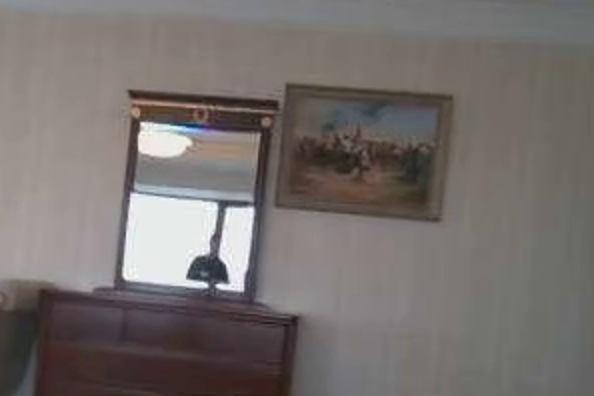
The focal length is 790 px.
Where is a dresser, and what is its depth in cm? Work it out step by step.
Position in the image: (199, 361)
Edges: (39, 341), (291, 375)
Apparent size = sqrt((291 - 39)**2 + (375 - 341)**2) = 254 px
Actual size ~ 109.5 cm
Distance from the camera = focal length * actual size / apparent size = 790 * 109.5 / 254 = 340.6 cm
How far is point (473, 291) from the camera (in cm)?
362.6
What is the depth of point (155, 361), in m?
3.360
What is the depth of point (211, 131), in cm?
372.6
